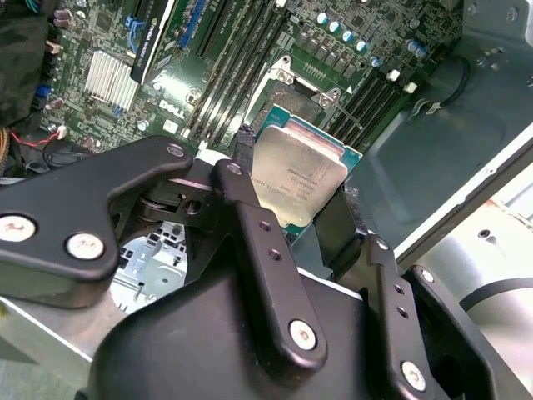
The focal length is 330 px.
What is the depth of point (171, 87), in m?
0.32
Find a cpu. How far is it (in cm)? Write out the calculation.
Pixel: (298, 172)
Opposite edges: (254, 143), (331, 197)
Span in pixels = sqrt((331 - 254)^2 + (197 - 143)^2) = 94 px
Actual span ≈ 4.4 cm
Distance = focal length * actual span / span in pixels = 330 * 4.4 / 94 = 15.4 cm
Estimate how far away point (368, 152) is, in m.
0.34
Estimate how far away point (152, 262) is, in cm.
33.2
